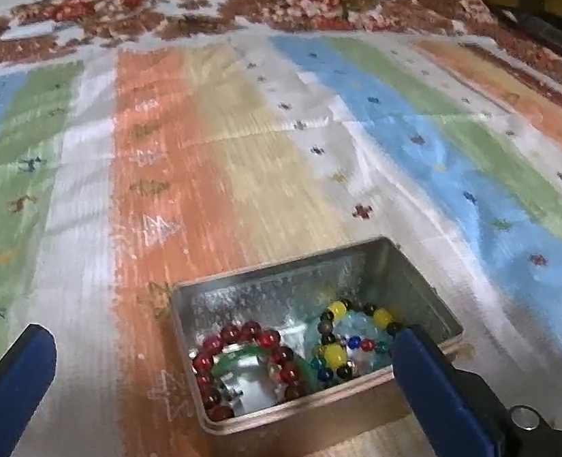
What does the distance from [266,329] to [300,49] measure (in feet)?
2.137

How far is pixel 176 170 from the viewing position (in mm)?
435

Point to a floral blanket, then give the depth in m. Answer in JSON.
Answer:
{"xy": [189, 10], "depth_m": 0.920}

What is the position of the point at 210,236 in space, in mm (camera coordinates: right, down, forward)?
(-61, 7, 359)

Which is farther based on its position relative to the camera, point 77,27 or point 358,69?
point 77,27

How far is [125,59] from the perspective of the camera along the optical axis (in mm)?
694

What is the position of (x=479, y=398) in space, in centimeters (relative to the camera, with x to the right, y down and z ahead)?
(4.4, 3.6, 7.7)

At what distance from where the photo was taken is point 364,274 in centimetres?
27.5

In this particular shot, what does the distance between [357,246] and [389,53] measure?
67.8 cm

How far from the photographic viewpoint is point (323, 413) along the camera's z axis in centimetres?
18.2

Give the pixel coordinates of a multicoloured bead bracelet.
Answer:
[353,340]

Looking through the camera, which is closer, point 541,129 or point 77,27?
point 541,129

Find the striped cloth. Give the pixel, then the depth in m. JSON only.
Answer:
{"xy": [216, 146], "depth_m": 0.474}

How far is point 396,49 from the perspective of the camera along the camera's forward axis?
831 mm

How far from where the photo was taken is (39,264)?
0.307 m

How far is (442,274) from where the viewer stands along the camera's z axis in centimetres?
32.3

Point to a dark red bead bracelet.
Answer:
(247, 354)

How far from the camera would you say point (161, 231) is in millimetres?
359

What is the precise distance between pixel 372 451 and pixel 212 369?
0.109 meters

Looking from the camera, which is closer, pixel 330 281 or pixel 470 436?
pixel 470 436

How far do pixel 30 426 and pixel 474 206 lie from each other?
44.0cm

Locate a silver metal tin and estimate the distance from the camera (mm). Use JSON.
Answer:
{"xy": [414, 282], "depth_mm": 242}
